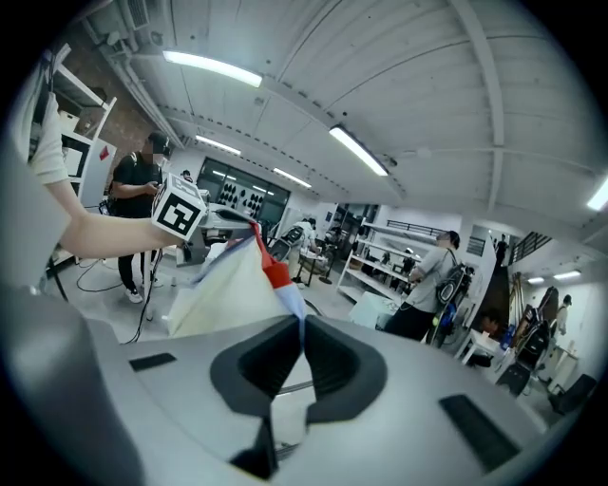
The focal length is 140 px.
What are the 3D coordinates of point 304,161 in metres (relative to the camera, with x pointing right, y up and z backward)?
(-0.071, 2.150, -3.387)

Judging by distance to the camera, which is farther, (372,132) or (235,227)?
(372,132)

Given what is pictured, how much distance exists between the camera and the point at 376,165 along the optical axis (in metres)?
1.88

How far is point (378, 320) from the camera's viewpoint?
1.37 metres

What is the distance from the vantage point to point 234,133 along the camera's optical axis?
2625 millimetres

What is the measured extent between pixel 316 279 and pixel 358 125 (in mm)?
3587

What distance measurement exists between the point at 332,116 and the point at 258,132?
5.762 ft

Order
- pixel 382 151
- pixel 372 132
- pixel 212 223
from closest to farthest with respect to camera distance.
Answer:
1. pixel 212 223
2. pixel 372 132
3. pixel 382 151

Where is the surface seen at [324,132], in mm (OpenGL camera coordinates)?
(288, 1890, -2025)

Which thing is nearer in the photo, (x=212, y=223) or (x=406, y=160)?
(x=212, y=223)

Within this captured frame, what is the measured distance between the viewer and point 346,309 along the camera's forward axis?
2668mm

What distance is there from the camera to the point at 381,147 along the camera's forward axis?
6.163 ft

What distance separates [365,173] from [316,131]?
1.44 m

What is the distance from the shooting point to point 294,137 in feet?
7.95

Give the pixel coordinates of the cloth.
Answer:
[234,284]

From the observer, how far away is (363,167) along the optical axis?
2.70 metres

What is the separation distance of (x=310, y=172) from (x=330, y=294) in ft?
11.04

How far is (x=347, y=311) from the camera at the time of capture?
8.510ft
